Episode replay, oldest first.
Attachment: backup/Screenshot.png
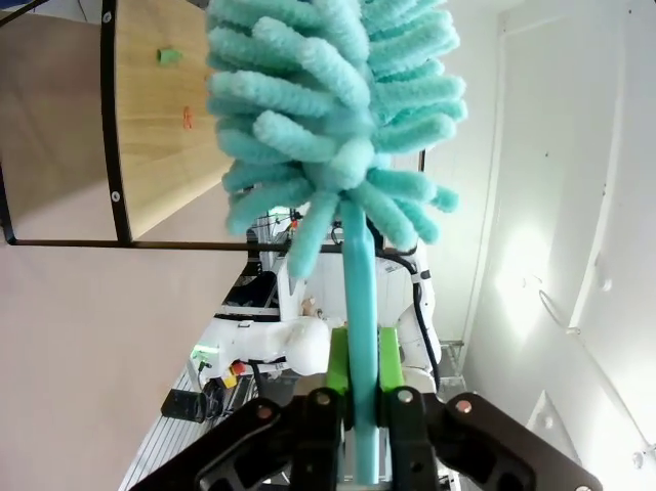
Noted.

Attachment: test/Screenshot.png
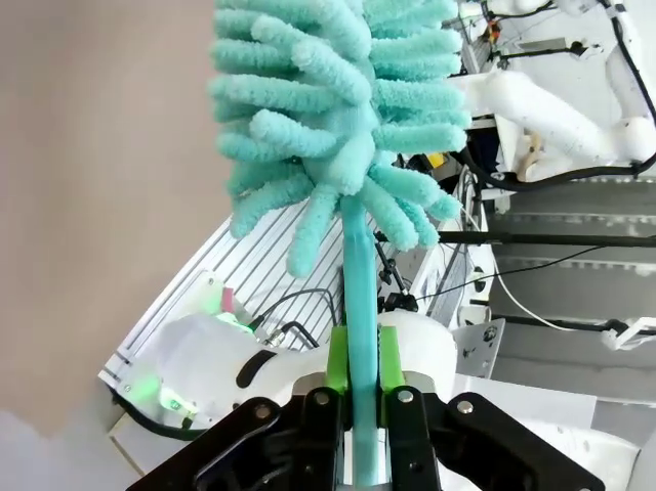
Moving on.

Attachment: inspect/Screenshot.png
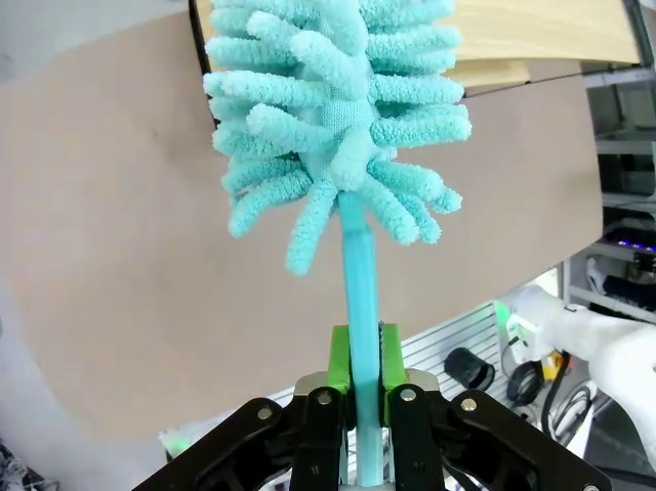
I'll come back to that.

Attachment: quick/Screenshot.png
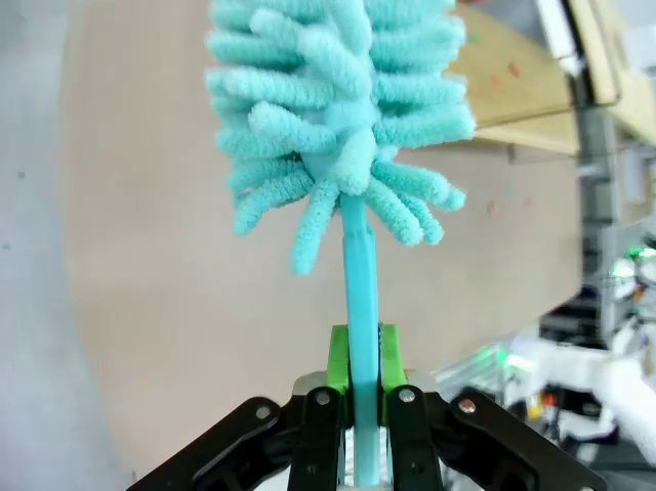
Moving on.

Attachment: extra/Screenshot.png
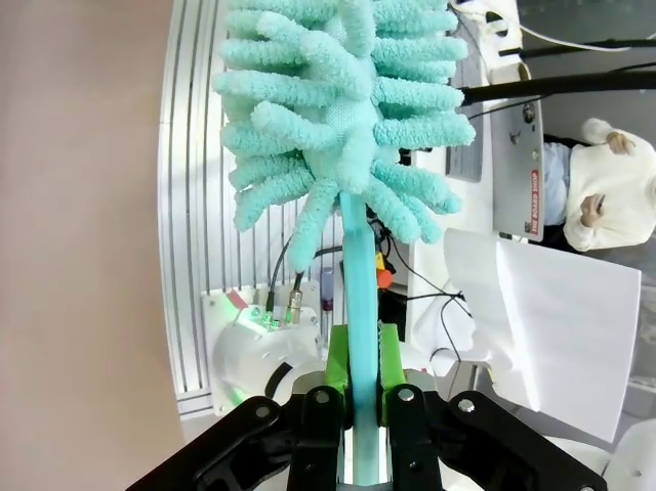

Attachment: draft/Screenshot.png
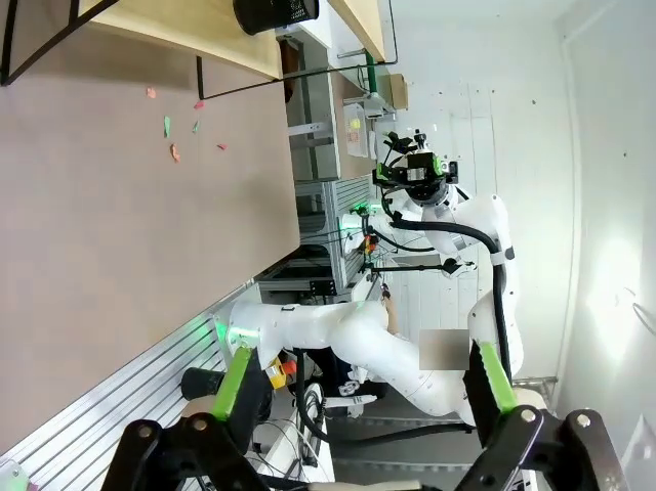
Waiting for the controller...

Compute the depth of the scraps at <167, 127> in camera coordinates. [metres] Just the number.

0.54

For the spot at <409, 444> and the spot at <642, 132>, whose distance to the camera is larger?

spot at <409, 444>

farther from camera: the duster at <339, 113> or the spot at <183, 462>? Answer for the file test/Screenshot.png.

duster at <339, 113>

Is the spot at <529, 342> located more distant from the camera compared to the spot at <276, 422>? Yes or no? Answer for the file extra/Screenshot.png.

yes

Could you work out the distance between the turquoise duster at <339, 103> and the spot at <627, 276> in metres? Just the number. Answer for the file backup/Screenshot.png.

2.25

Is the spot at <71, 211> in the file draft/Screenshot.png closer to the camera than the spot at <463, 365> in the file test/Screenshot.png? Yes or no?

yes

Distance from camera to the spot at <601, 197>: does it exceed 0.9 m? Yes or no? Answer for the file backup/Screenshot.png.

yes

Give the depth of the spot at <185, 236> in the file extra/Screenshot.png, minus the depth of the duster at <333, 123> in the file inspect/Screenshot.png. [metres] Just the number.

0.47

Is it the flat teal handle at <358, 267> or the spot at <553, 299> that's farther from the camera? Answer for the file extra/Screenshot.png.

spot at <553, 299>

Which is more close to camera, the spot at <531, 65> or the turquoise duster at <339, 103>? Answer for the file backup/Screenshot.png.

turquoise duster at <339, 103>

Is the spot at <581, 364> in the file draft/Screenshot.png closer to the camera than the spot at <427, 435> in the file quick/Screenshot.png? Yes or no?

no

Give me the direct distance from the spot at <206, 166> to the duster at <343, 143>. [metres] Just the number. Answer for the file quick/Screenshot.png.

0.34

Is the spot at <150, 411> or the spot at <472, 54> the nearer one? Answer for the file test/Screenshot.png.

spot at <150, 411>

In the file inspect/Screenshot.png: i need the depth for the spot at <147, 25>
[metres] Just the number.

0.40

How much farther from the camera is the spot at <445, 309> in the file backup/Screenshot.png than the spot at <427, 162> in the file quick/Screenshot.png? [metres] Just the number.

3.68

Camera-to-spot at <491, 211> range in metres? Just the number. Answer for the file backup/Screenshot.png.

3.66

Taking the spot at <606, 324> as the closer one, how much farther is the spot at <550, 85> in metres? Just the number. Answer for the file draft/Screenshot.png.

0.42

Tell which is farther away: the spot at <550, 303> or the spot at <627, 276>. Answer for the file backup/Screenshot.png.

spot at <550, 303>

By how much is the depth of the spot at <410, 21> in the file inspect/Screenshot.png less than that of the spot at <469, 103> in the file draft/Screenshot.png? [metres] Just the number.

3.05

